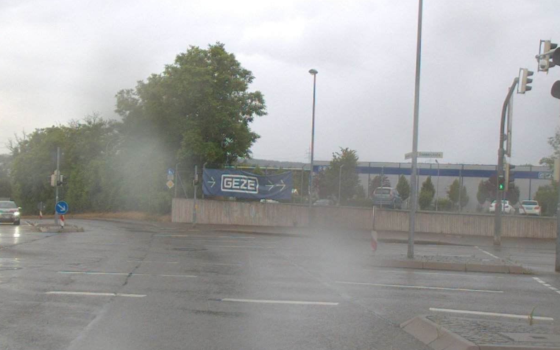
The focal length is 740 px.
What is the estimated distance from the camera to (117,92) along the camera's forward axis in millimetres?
58187

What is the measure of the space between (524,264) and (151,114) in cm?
3724

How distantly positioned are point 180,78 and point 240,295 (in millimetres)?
38494

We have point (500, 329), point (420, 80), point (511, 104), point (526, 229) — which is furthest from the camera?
point (526, 229)

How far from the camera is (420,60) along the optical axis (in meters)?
19.9

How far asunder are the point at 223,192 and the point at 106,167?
31.6 m

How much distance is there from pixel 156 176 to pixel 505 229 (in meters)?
27.9

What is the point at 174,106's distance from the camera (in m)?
49.5

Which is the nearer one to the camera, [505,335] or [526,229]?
[505,335]

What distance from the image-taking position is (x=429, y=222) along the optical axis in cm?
3549

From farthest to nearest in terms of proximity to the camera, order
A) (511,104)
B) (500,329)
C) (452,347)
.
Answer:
(511,104)
(500,329)
(452,347)

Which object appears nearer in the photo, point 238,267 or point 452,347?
point 452,347

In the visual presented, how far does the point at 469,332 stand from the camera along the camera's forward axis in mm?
7992

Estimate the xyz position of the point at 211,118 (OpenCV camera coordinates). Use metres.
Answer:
(-4.45, -3.45, 47.87)

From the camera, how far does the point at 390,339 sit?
323 inches

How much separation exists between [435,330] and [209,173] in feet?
122

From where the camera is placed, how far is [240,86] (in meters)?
53.4

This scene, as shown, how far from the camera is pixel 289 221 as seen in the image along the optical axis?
40501 millimetres

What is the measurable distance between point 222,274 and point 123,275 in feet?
6.61

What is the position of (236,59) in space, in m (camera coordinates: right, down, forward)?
(-2.88, -7.29, 49.29)

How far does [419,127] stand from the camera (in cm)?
1999

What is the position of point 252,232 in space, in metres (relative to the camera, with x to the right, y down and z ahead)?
(-1.35, 2.65, 35.67)

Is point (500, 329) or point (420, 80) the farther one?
point (420, 80)
